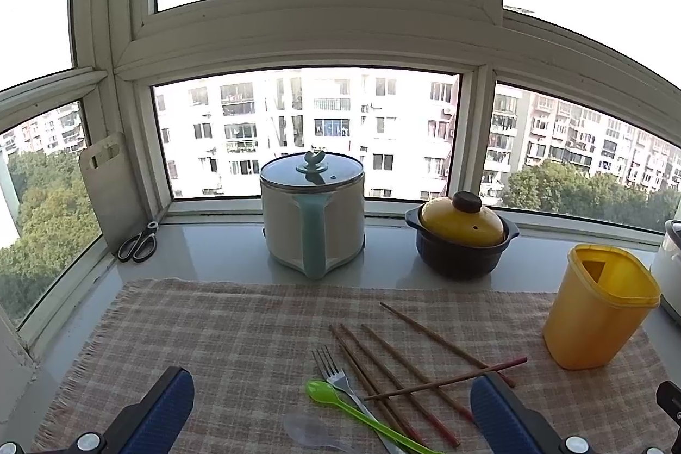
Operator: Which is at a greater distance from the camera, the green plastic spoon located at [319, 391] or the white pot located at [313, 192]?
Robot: white pot
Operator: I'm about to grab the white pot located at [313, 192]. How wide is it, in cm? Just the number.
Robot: 15.8
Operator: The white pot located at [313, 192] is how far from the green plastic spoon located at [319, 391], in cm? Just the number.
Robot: 26.0
